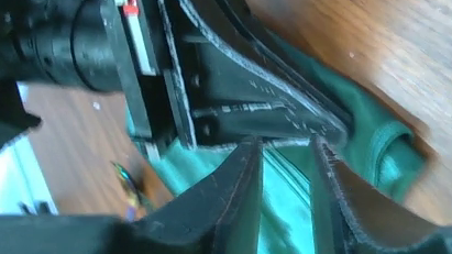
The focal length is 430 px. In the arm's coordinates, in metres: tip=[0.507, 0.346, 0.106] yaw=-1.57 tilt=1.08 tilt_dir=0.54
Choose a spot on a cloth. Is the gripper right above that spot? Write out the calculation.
Cloth: at (378, 151)
Where the gripper would land: (397, 127)
Offset right in the picture ≈ -0.007 m
Offset up in the picture ≈ -0.011 m
Picture right, in the arm's axes = (cos(yaw), sin(yaw)) = (cos(-1.57), sin(-1.57)) = (0.001, -1.000)
Picture up, in the arm's axes = (-sin(yaw), cos(yaw)) = (1.000, 0.001)
Move = offset right · picture right + offset up · picture up = -0.007 · (0.001, -1.000) + (-0.011) · (1.000, 0.001) = (-0.011, 0.007) m
New position = tip + move = (0.507, 0.346) + (-0.011, 0.007) = (0.496, 0.353) m
Length of the move = √((-0.011)² + 0.007²) = 0.013 m
Lined up (within 0.02 m)? 0.013 < 0.02, so yes
